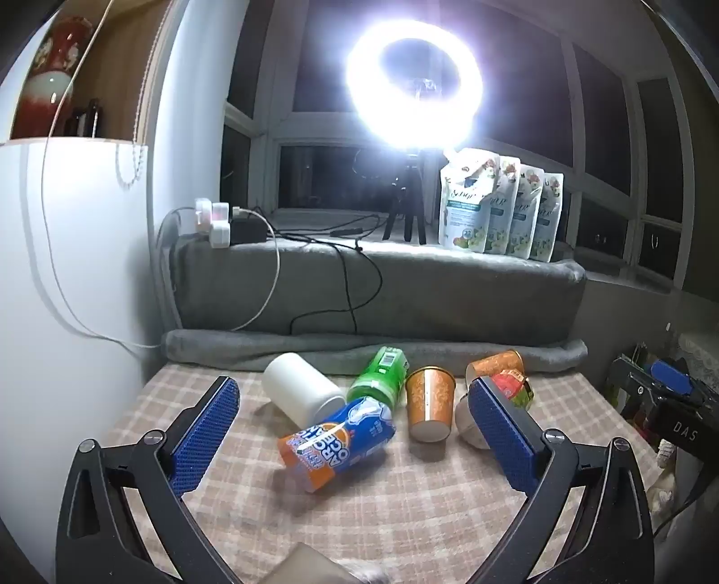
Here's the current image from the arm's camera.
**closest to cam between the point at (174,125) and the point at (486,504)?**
point at (486,504)

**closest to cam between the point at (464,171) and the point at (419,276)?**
point at (419,276)

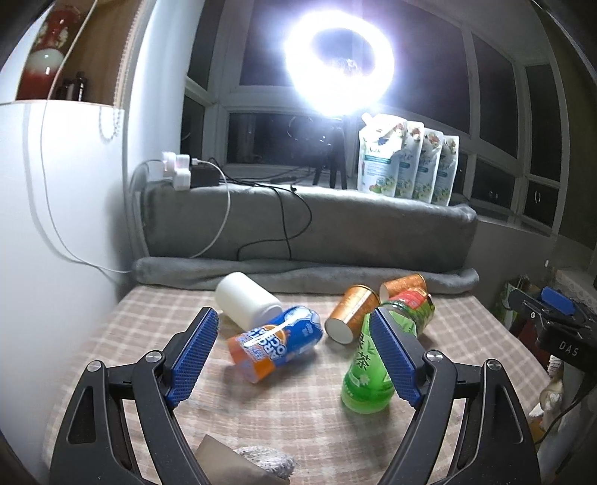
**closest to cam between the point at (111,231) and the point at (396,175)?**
point at (111,231)

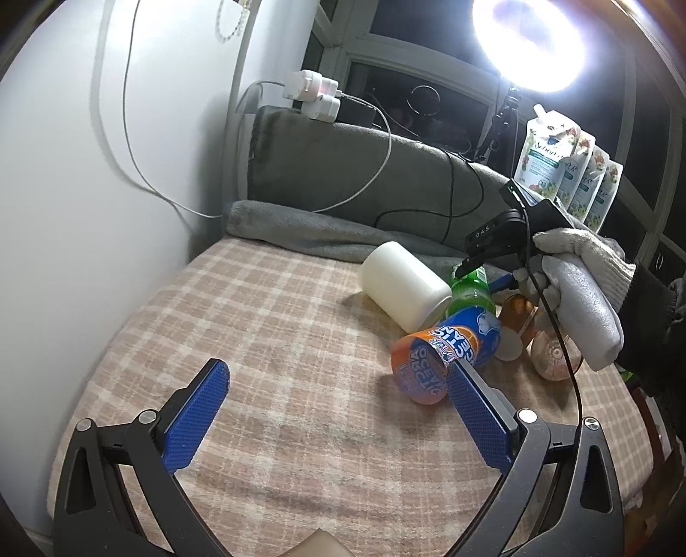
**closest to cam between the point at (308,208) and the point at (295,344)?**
point at (295,344)

